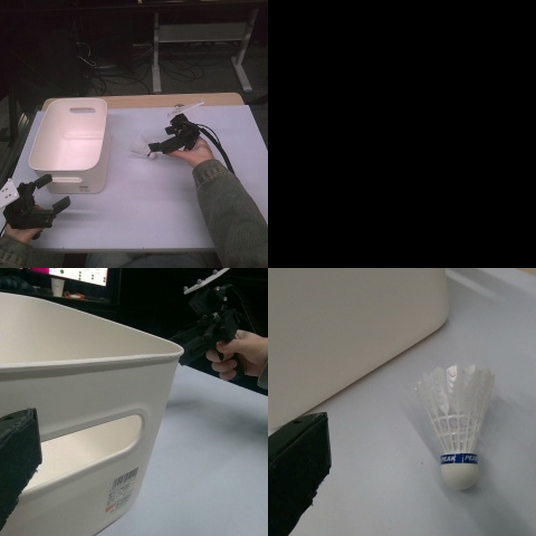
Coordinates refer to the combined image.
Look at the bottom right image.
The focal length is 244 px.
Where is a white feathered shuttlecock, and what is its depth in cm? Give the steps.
Position in the image: (457, 430)
Edges: (440, 470), (457, 365)
Apparent size = √((457 - 440)² + (470 - 365)²) = 106 px
True size ≈ 7.4 cm
Depth = focal length × true size / apparent size = 244 × 7.4 / 106 = 17.0 cm
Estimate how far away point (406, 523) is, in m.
0.169
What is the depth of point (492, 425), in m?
0.196
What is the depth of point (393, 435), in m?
0.213
